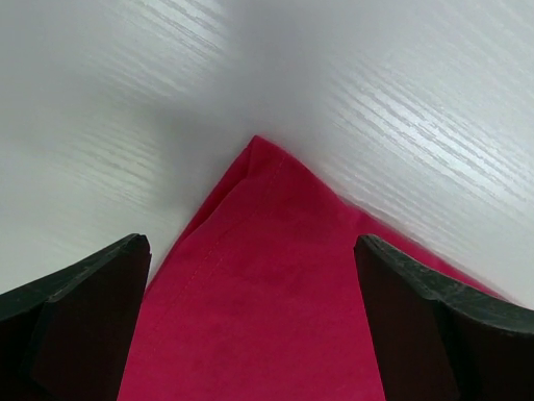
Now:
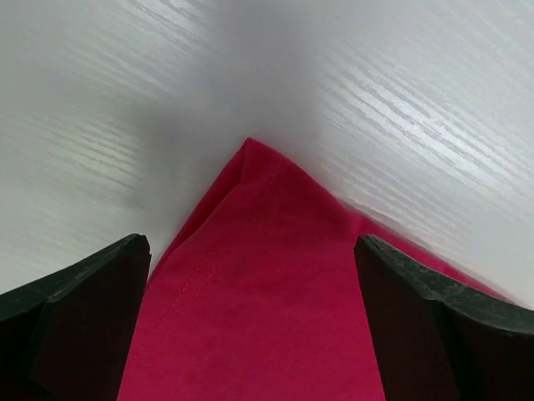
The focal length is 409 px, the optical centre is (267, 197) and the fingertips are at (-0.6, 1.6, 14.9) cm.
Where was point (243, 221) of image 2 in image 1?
[249, 213]
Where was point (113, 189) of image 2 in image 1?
[131, 181]
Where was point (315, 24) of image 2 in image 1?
[319, 33]
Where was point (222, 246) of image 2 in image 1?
[229, 236]
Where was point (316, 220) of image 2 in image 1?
[318, 214]
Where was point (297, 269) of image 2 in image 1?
[299, 261]
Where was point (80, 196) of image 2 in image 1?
[101, 187]
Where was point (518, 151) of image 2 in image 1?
[510, 153]
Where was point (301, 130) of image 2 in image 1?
[304, 130]
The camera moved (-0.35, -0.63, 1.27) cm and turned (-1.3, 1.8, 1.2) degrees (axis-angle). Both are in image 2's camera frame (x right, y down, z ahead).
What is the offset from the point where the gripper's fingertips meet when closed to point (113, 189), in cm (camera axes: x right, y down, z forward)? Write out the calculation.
Match in image 1: (131, 181)
Lens distortion: small
With the camera's turn undone = (131, 181) rotated by (1.3, -1.8, -1.2) degrees = (116, 174)
Parallax in y = 174 − 189 = -15 px
Pixels from centre = 174 − 197 = -23 px
Depth = (focal length × move down − pixels from centre × move ahead) ÷ parallax = (409 × (-0.63) − (-23) × 1.27) ÷ (-15) = (-257.67 − (-29.21)) ÷ (-15) = -228.46 ÷ (-15) = 15.2 cm
Right of the camera = (x − centre x) × depth ÷ focal length = (113 − 267) × 15.2 ÷ 409 = -5.7 cm
Down from the camera = (y − centre y) × depth ÷ focal length = (189 − 197) × 15.2 ÷ 409 = -0.3 cm
Offset = (right, down, depth) − fingertips = (-5.7, -0.3, 15.2) − (-0.6, 1.6, 14.9) = (-5.1, -1.9, 0.3) cm
Would closing now pinch that exact spot? no
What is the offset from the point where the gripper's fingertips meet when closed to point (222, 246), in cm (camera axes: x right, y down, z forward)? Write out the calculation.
Match in image 1: (229, 236)
Lens distortion: small
With the camera's turn undone = (229, 236) rotated by (1.3, -1.8, -1.2) degrees = (217, 228)
Parallax in y = 228 − 246 = -18 px
Pixels from centre = 228 − 197 = 31 px
Depth = (focal length × move down − pixels from centre × move ahead) ÷ parallax = (409 × (-0.63) − 31 × 1.27) ÷ (-18) = (-257.67 − 39.37) ÷ (-18) = -297.04 ÷ (-18) = 16.5 cm
Right of the camera = (x − centre x) × depth ÷ focal length = (222 − 267) × 16.5 ÷ 409 = -1.8 cm
Down from the camera = (y − centre y) × depth ÷ focal length = (246 − 197) × 16.5 ÷ 409 = 2.0 cm
Offset = (right, down, depth) − fingertips = (-1.8, 2.0, 16.5) − (-0.6, 1.6, 14.9) = (-1.2, 0.4, 1.6) cm
Would closing now pinch that exact spot? maybe
